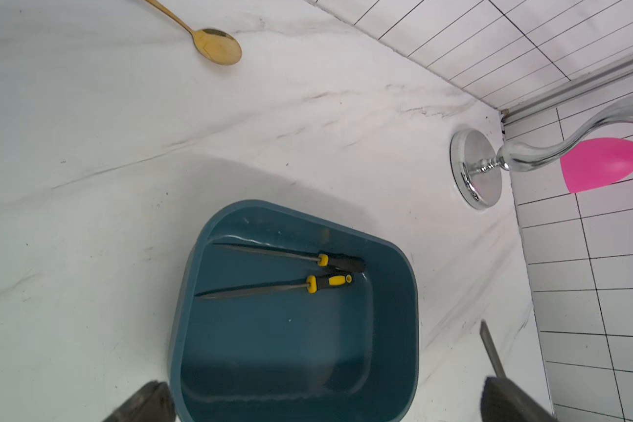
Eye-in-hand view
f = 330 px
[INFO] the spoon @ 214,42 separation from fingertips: 0.343 meters
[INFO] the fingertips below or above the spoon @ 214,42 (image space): below
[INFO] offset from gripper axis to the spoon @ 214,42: 0.106 meters to the left and 0.076 meters up
